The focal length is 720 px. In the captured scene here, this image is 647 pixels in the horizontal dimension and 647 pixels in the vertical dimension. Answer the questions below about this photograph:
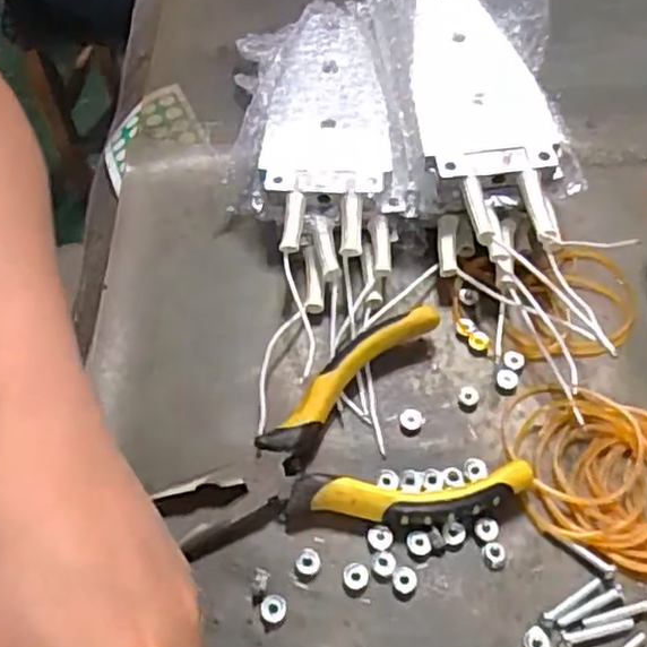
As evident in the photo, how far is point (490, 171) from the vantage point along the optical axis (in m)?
0.337

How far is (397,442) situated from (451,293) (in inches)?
3.24

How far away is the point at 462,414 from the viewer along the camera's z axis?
1.056ft

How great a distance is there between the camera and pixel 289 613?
0.923 ft

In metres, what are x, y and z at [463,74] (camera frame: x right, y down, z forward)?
(0.071, -0.126, 0.351)

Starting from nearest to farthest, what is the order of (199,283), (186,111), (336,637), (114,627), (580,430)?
(114,627) < (336,637) < (580,430) < (199,283) < (186,111)

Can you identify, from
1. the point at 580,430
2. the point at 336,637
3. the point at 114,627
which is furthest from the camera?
the point at 580,430

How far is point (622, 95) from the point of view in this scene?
429 millimetres

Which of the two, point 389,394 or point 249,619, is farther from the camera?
point 389,394

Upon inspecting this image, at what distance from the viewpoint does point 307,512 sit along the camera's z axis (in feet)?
0.972

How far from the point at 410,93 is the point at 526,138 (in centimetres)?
6.1

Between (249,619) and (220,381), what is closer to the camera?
(249,619)

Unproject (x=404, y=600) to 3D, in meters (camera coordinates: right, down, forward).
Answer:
(0.030, 0.100, 0.283)

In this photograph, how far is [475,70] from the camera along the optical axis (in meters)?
0.353

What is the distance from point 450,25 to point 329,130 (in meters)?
0.091

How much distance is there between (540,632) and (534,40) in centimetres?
31.1

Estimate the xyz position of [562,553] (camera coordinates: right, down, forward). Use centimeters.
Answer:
(9.1, 8.6, 29.2)

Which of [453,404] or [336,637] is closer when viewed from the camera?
[336,637]

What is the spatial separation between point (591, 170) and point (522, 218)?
75mm

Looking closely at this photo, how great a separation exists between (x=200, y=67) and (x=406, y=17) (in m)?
0.156

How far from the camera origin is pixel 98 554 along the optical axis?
0.665ft

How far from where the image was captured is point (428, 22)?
0.376 metres

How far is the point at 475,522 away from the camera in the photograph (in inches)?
11.55
